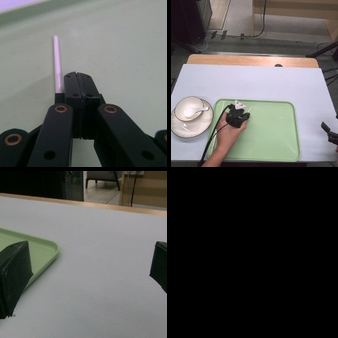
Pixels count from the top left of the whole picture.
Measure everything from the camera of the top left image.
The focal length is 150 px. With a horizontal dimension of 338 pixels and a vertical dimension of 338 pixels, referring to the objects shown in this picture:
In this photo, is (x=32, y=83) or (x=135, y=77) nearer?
(x=32, y=83)

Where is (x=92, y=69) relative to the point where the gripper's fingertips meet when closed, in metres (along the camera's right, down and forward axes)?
(0.014, -0.019, 0.012)

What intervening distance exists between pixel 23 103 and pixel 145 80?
102mm

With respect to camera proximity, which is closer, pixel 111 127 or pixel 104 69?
pixel 111 127

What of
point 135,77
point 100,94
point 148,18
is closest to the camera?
point 100,94

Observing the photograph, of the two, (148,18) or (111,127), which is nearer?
(111,127)

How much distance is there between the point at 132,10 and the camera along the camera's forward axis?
0.169 metres

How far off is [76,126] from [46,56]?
6.3cm

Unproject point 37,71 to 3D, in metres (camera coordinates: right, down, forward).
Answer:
(-0.035, -0.009, 0.110)

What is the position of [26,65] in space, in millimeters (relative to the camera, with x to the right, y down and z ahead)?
(-43, -14, 109)

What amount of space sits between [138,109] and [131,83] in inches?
0.87

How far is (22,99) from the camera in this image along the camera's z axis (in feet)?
0.325

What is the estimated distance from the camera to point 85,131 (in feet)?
0.266

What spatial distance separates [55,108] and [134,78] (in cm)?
8.6

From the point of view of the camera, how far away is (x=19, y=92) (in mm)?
100

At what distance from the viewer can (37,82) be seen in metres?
0.107

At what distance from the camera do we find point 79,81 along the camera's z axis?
93 millimetres

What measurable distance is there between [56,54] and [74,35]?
1.05 inches

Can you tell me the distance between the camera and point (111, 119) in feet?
0.223

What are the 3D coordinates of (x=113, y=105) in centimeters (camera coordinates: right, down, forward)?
(1.5, 1.1, 7.9)

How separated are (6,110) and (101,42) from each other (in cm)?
9.7

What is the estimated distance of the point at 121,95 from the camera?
12.5cm

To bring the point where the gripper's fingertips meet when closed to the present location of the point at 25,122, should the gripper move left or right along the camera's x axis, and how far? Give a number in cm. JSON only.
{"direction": "left", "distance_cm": 3.1}

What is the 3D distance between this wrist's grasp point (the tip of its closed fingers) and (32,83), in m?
0.032

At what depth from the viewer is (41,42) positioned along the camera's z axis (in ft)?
0.392

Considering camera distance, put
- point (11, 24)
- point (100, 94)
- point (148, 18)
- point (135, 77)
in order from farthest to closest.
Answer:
1. point (148, 18)
2. point (135, 77)
3. point (11, 24)
4. point (100, 94)

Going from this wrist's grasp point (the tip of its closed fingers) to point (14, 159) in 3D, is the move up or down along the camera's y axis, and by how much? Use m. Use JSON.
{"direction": "down", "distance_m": 0.017}
